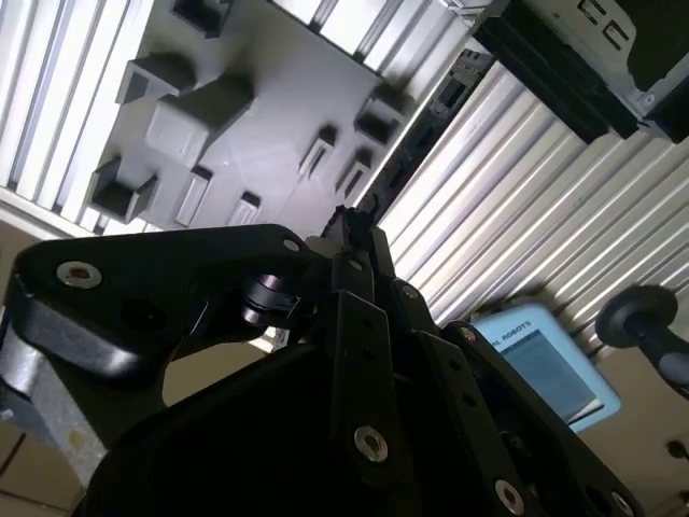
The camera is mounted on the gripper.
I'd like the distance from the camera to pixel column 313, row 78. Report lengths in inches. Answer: About 13.0 inches
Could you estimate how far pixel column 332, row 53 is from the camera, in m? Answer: About 0.322 metres
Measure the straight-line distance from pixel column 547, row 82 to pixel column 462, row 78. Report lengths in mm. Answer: About 90 millimetres
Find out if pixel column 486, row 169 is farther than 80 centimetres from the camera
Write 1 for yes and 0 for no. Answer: 0
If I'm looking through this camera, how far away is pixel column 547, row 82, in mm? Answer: About 204 millimetres
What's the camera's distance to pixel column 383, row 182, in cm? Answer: About 15.7 centimetres
